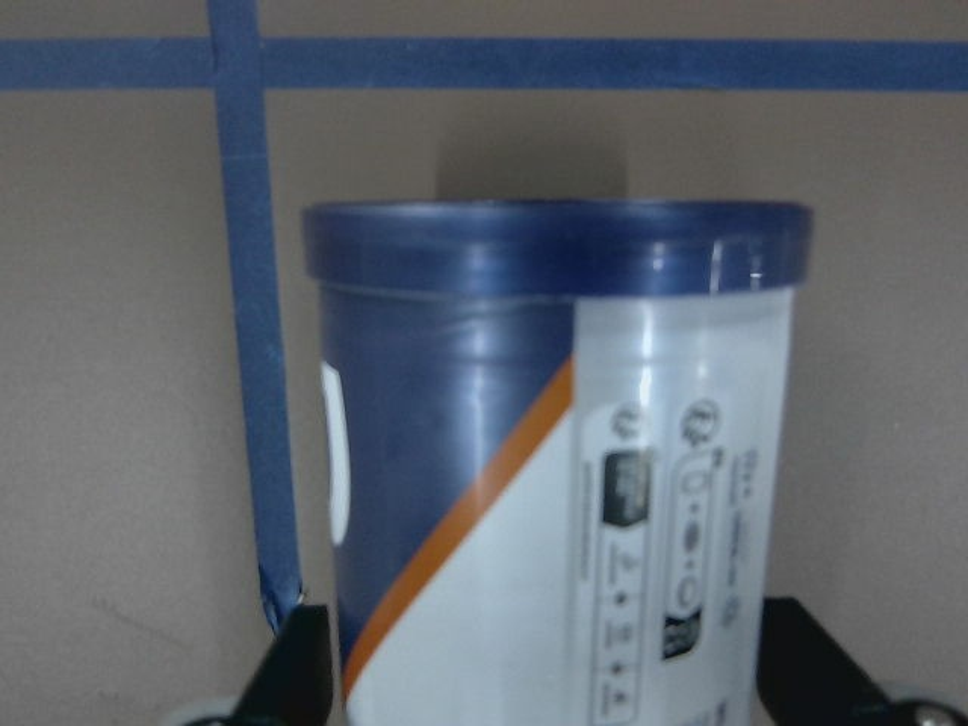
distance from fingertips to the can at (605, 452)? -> 3.4 inches
